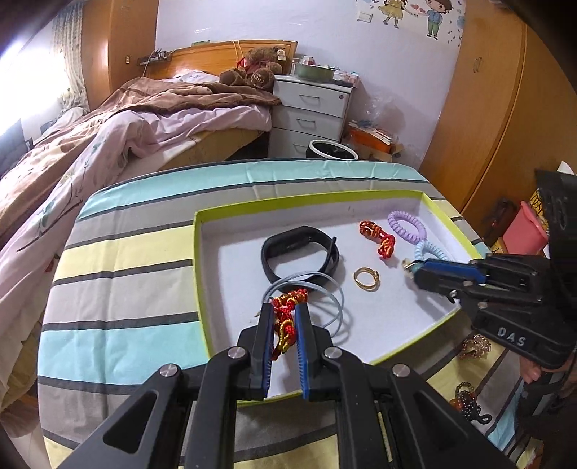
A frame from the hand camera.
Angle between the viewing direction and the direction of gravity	45 deg
